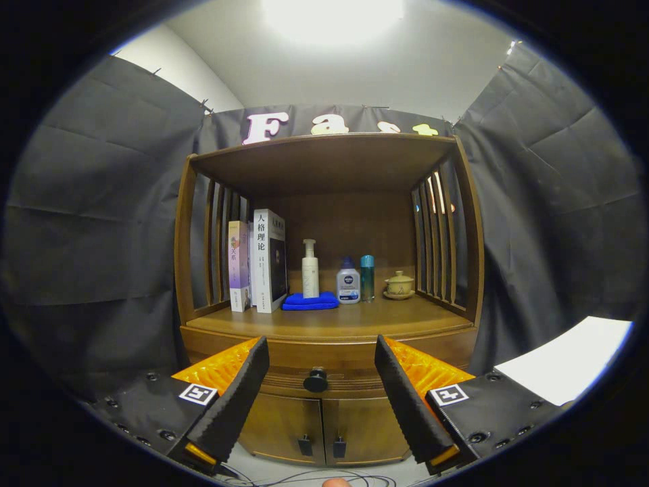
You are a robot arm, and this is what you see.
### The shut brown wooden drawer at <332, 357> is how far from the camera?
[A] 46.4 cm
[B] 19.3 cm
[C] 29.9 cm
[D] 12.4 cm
C

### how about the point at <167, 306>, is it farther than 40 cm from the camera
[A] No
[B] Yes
B

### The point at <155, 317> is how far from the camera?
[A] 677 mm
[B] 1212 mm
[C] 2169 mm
A

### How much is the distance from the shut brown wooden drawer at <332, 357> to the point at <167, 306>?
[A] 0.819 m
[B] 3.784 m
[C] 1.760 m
A

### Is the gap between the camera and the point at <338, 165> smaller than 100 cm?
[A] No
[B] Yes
B

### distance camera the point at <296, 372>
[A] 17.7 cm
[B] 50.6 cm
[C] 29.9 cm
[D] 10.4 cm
C

